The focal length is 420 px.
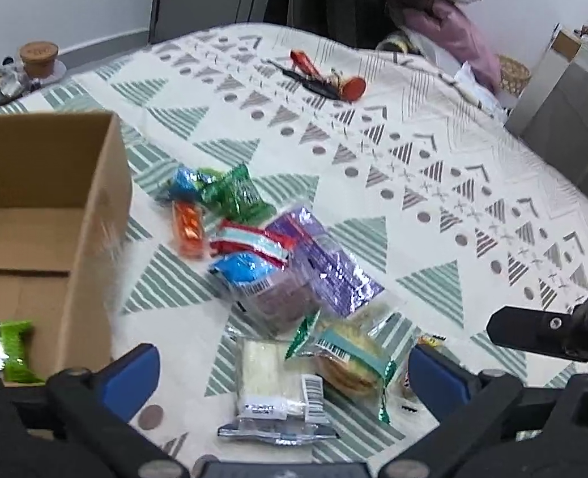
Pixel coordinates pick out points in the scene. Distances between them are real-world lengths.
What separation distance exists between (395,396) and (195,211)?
0.214m

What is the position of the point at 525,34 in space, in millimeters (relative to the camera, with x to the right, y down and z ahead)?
(583, -514, 850)

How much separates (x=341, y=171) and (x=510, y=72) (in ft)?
2.380

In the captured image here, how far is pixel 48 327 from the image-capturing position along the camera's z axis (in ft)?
0.815

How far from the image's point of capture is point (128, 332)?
26.4cm

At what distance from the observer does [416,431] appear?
0.851ft

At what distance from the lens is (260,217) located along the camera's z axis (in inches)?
14.28

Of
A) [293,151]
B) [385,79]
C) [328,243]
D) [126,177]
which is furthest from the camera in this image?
[385,79]

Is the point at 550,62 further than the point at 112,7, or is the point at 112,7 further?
the point at 112,7

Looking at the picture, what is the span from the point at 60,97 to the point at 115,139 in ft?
0.877

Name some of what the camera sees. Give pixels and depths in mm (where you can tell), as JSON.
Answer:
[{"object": "bed", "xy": [432, 165], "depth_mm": 510}, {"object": "teal band", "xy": [349, 363]}, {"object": "green wrapped sweet", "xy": [6, 343], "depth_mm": 205}, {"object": "open cardboard box", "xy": [6, 233], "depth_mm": 285}, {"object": "clear-wrapped white sandwich cake", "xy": [273, 383]}]

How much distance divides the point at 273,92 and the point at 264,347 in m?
0.383

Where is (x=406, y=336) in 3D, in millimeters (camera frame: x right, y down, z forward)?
(88, 76, 314)

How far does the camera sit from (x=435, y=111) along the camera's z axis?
607 millimetres

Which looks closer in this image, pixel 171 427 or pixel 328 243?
pixel 171 427

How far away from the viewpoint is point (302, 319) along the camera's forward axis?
0.287 m

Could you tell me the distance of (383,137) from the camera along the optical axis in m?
0.529

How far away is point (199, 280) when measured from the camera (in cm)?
31.7
